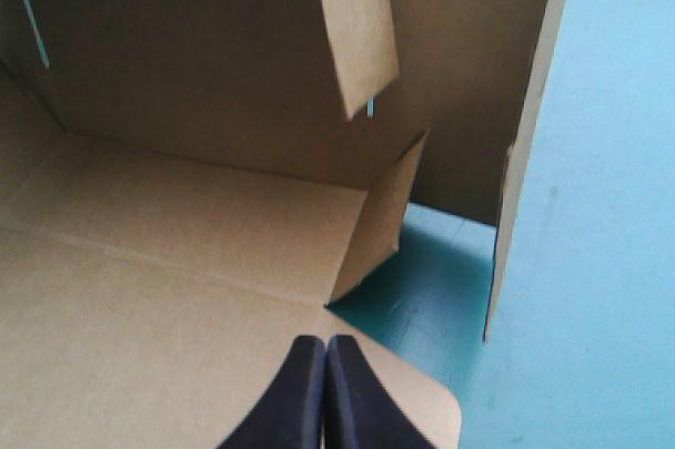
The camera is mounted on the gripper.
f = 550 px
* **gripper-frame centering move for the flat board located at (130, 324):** left: 129 mm; down: 117 mm
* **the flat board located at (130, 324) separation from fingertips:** 282 mm
